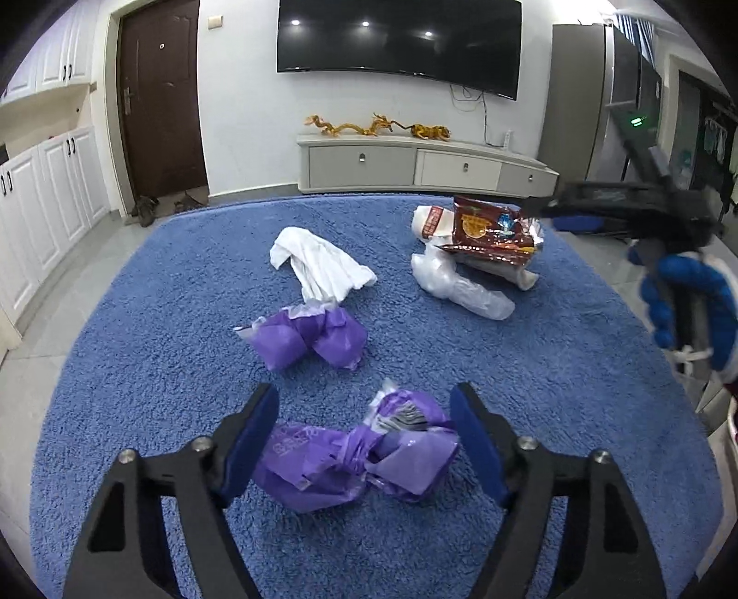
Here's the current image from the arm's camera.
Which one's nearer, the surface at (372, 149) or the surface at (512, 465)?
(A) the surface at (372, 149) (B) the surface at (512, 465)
(B) the surface at (512, 465)
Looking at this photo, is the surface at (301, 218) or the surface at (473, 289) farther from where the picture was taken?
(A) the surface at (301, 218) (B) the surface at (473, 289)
(A) the surface at (301, 218)
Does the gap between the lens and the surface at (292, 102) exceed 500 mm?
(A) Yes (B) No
(A) Yes
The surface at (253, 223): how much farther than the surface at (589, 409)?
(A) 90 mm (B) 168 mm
(B) 168 mm
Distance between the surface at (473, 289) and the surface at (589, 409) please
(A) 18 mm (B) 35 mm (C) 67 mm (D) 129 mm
(D) 129 mm
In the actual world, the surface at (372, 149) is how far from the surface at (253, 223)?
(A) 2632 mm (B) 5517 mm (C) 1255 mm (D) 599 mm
(C) 1255 mm
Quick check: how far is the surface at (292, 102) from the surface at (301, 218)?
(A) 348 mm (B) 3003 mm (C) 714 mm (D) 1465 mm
(D) 1465 mm
